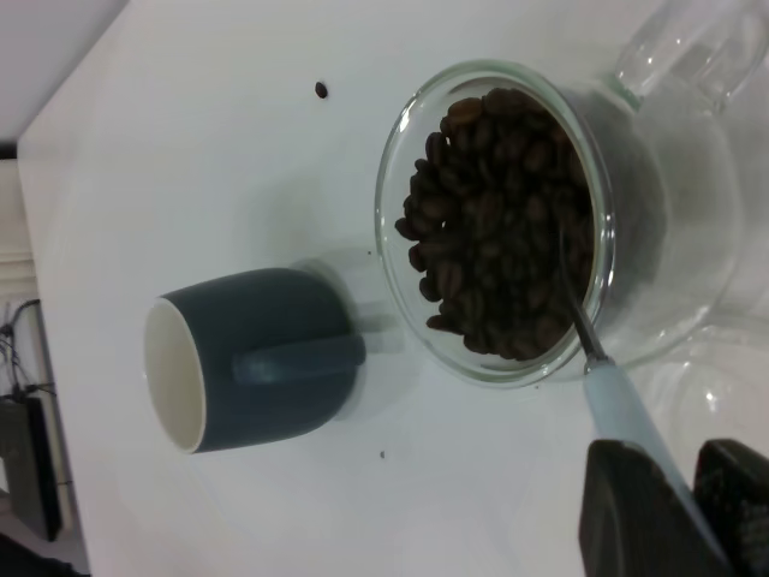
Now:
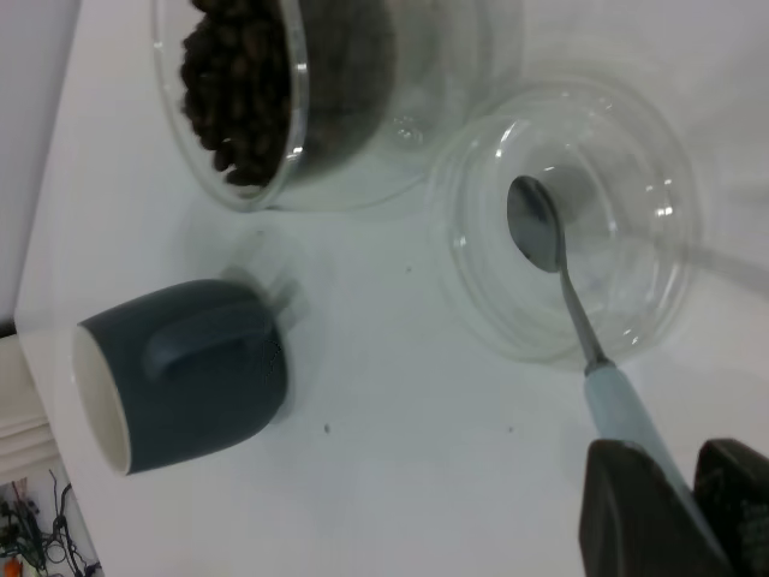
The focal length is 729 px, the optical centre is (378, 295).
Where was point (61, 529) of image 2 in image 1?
[7, 338]
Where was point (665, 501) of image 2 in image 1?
on the gripper
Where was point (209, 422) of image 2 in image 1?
[276, 424]
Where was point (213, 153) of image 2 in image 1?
[421, 280]
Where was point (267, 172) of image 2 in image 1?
[480, 331]
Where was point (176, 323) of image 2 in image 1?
[273, 332]
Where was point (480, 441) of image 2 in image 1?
[554, 557]
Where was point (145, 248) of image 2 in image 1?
[217, 182]
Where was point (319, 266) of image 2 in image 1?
hidden
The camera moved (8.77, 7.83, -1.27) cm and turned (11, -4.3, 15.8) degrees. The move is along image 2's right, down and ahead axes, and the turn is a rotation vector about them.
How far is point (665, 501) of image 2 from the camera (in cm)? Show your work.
Match in image 1: it moves with the camera, so can't triangulate
Depth by eye ~ 10.1 cm
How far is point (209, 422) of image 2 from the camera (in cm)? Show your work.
Match in image 1: (276, 424)
Lens distortion: small
With the camera's turn undone = (276, 424) rotated by (-11, 4.3, -15.8) degrees = (387, 589)
Shift in x = 387 - 209 = 178 px
Pixels from centre = 387 - 378 = 9 px
Depth = (focal length * move right - pixels from centre * move ahead) / shift = (729 * 8.77 - 9 * (-1.27)) / 178 = (6393.33 - (-11.43)) / 178 = 6404.76 / 178 = 36.0 cm
